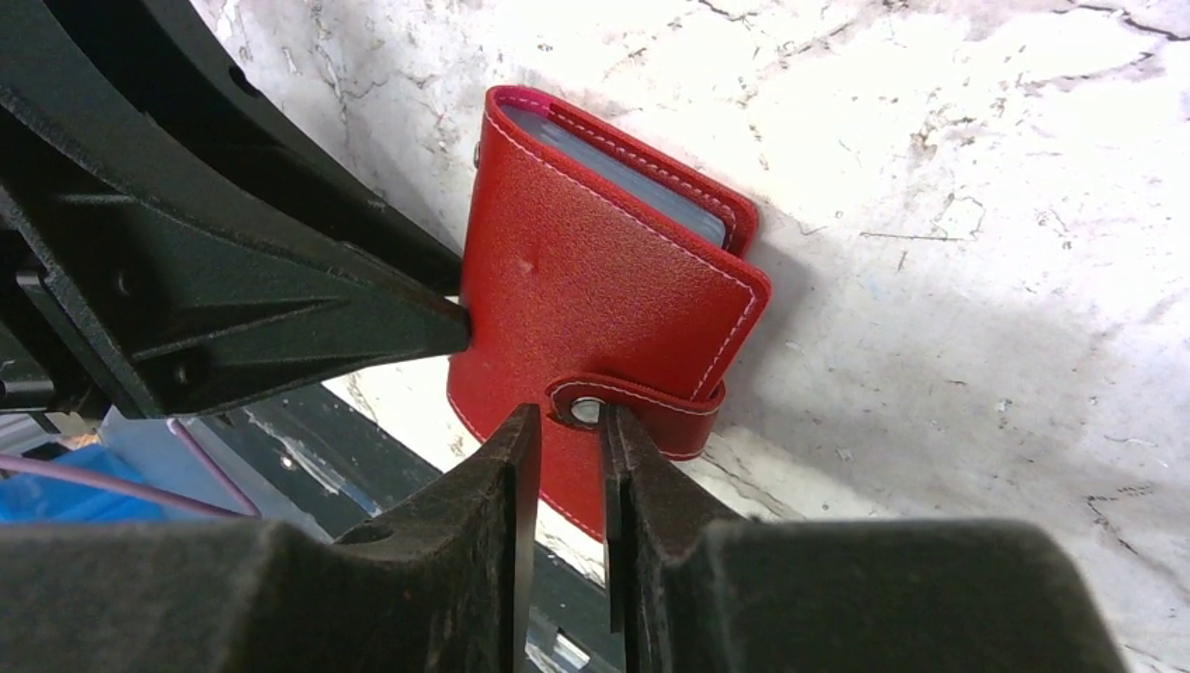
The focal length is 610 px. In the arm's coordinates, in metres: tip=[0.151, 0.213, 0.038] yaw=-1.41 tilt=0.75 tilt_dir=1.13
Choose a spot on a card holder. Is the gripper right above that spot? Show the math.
Card holder: pixel (613, 304)
Spot straight below the gripper: (583, 407)
Offset right in the image ≈ 0.007 m
Offset up in the image ≈ 0.028 m
Image right, in the arm's axes = (cos(yaw), sin(yaw)) = (cos(-1.41), sin(-1.41)) = (0.160, -0.987)
Image up, in the arm's axes = (-sin(yaw), cos(yaw)) = (0.987, 0.160)
Move = offset right · image right + offset up · image up = 0.007 · (0.160, -0.987) + 0.028 · (0.987, 0.160) = (0.029, -0.002) m
New position = tip + move = (0.151, 0.213) + (0.029, -0.002) = (0.180, 0.211) m
Distance to move = √(0.029² + (-0.002)²) = 0.029 m
Lined up (within 0.02 m)? 0.029 ≥ 0.02, so no
